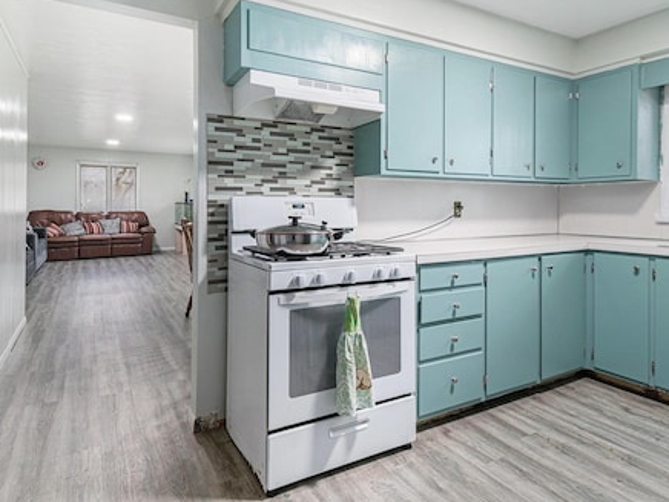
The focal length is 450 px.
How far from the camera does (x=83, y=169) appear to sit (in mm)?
10428

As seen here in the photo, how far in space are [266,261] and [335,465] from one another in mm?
942

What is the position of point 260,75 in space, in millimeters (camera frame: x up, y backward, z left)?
(819, -2034, 346)

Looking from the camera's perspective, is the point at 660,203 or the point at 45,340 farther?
the point at 45,340

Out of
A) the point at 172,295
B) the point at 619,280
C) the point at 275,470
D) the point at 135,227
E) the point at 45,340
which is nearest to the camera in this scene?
the point at 275,470

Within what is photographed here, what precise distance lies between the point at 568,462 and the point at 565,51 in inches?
112

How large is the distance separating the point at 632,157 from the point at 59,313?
18.1 feet

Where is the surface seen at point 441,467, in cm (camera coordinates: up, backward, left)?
(-97, -207, -48)

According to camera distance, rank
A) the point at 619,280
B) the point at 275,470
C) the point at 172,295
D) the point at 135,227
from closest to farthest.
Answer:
the point at 275,470
the point at 619,280
the point at 172,295
the point at 135,227

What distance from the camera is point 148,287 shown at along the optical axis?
640 cm

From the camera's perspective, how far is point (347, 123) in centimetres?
262

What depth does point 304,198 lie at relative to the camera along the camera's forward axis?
252cm

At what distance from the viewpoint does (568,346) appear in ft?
9.77

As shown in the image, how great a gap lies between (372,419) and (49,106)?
20.9 ft

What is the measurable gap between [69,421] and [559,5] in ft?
12.7

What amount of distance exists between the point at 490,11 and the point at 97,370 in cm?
370

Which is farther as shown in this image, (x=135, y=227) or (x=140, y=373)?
(x=135, y=227)

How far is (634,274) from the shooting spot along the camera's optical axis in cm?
277

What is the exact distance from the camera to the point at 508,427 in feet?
7.96

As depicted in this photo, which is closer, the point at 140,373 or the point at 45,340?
the point at 140,373

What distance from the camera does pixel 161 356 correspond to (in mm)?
3594

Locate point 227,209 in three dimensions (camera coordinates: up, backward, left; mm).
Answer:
(228, -2391, 569)

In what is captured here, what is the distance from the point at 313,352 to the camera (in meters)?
1.94
